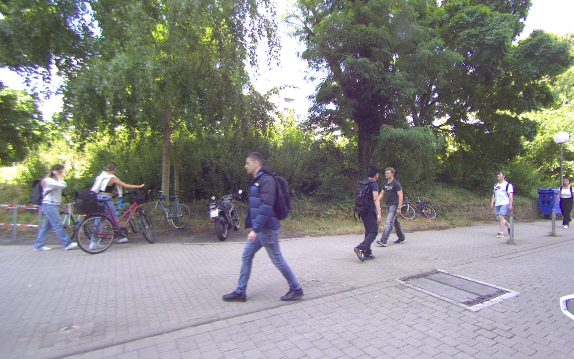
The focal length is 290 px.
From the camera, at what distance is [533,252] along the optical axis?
663 centimetres

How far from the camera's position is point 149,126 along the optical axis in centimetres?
703

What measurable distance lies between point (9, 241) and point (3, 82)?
12.0m

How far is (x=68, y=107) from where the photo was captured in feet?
19.7

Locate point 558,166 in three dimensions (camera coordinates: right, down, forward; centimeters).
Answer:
(1852, -102, 2028)

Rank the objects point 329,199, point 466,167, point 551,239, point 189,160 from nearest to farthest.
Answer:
point 551,239
point 189,160
point 329,199
point 466,167

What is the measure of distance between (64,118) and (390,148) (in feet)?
34.2

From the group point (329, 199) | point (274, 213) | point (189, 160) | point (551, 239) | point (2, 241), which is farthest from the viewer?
point (329, 199)

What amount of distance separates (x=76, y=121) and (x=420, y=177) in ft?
40.0

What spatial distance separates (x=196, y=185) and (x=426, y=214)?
876 cm

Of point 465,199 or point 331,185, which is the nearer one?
point 331,185

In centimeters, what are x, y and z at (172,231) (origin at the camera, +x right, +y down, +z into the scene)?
(-306, 125, 774)

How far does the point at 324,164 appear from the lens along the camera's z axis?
10979mm

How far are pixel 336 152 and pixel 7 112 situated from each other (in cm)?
1434

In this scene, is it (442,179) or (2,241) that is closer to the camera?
(2,241)

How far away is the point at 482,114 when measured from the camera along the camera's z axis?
1401 cm

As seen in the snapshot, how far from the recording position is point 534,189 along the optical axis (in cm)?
1385

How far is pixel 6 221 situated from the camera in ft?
24.3

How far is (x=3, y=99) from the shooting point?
1180 cm

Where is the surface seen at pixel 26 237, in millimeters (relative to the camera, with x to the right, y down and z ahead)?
(-6142, 1253, 6880)

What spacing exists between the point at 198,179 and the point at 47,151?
5.95 metres

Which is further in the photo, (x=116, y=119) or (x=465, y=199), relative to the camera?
(x=465, y=199)

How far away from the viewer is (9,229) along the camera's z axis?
300 inches
